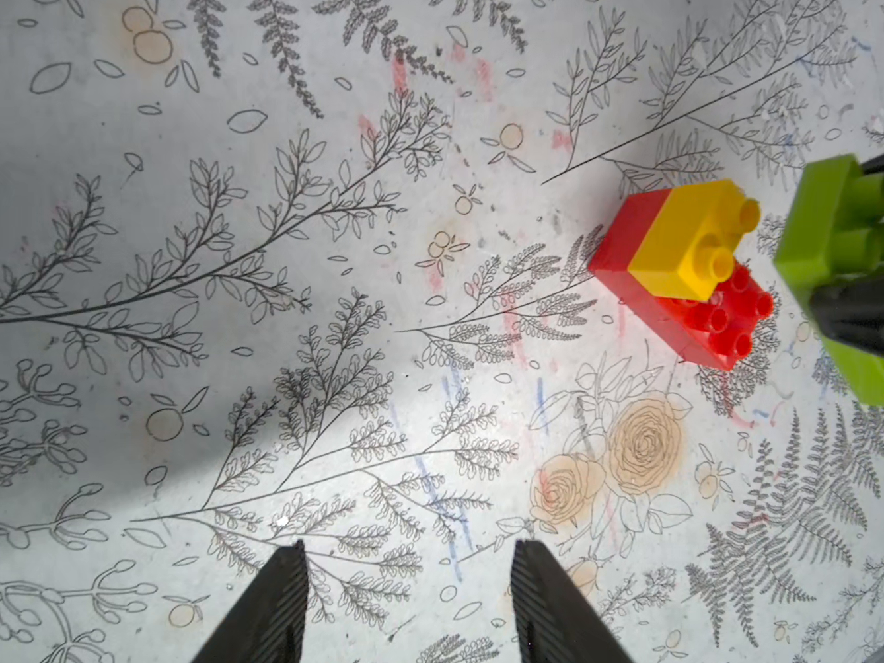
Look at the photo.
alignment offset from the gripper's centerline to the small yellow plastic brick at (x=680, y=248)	right 82 mm, then up 43 mm
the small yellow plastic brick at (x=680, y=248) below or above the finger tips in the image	above
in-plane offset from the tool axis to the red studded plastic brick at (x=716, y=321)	right 103 mm, then up 18 mm
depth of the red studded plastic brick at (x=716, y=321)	147 mm
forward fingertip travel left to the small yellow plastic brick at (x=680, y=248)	64 mm
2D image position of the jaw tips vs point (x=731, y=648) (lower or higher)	higher
